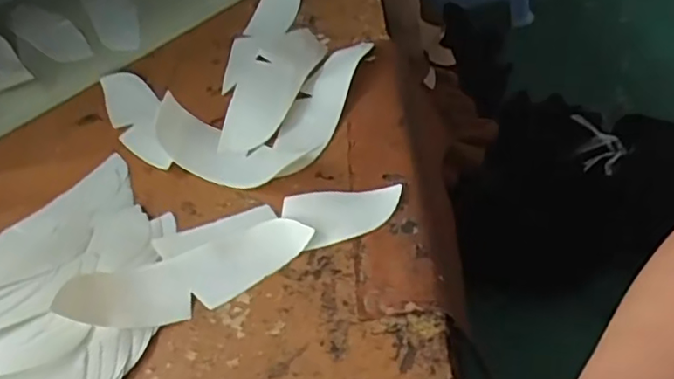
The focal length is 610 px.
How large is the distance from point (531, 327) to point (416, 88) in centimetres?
50.7

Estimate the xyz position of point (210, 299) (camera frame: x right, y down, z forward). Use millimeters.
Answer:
(-96, 84, 465)

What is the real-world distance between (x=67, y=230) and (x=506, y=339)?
0.819m

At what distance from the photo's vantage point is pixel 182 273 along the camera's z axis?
478 millimetres

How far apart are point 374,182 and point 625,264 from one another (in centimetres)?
83.1

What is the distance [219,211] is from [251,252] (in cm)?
6.1

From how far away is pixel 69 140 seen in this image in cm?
62.9

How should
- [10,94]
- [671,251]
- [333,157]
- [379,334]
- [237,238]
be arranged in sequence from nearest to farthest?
[671,251]
[379,334]
[237,238]
[333,157]
[10,94]

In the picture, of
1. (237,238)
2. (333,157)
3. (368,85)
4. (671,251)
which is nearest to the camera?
(671,251)

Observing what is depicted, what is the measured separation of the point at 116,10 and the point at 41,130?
20.7 centimetres

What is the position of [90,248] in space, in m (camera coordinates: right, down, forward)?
(-0.200, 0.048, 0.496)

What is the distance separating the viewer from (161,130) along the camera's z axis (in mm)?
556

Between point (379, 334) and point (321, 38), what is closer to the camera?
point (379, 334)

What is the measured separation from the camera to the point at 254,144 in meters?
0.571

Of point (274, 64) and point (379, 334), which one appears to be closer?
point (379, 334)

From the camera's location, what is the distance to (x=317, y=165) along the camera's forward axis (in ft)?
1.783

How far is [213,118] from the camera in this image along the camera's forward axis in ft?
2.024

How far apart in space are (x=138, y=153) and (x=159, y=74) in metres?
0.122

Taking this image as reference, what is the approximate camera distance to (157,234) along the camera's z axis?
0.513 meters

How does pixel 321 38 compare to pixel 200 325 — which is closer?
pixel 200 325

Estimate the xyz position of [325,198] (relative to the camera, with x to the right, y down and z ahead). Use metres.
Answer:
(-0.010, 0.008, 0.506)

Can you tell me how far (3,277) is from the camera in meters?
0.457

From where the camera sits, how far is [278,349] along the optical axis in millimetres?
429
